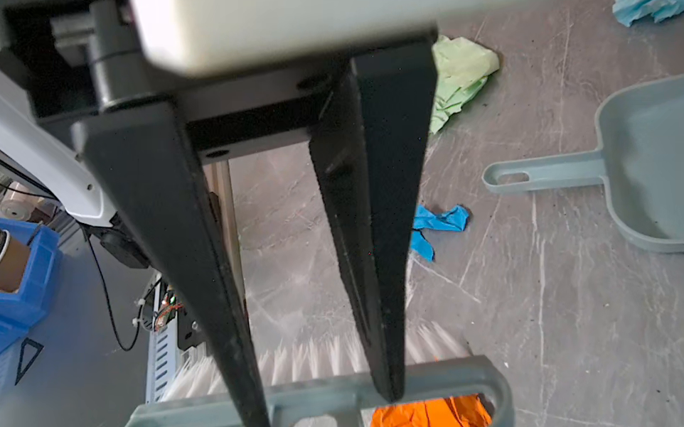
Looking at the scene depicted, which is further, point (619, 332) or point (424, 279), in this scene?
point (424, 279)

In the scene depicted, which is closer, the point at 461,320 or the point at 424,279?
the point at 461,320

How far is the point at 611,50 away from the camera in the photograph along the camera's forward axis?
0.399 metres

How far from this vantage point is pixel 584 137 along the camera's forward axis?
373 millimetres

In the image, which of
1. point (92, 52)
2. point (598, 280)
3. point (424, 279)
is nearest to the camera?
point (92, 52)

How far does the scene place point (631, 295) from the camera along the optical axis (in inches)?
11.84

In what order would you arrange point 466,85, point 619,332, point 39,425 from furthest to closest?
point 39,425
point 466,85
point 619,332

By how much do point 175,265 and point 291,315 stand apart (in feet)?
1.178

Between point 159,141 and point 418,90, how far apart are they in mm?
53

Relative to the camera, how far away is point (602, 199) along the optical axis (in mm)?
342

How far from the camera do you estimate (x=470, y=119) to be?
0.448m

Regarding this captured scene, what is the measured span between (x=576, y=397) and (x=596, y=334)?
0.038 m

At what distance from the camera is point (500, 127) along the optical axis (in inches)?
16.68

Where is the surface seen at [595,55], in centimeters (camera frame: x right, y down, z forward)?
(20.8, -12.3, 40.6)

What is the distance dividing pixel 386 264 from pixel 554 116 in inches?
13.35

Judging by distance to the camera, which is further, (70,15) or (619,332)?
(619,332)

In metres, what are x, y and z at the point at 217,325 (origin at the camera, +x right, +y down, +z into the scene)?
(-0.027, 0.023, 0.103)

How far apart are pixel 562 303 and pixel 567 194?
0.080 metres

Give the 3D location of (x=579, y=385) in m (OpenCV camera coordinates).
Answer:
(0.139, 0.095, 0.292)

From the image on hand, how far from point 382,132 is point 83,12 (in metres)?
0.064

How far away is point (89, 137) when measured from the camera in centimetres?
8.7

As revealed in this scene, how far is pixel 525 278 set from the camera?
34.2 centimetres

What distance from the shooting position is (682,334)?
10.90 inches
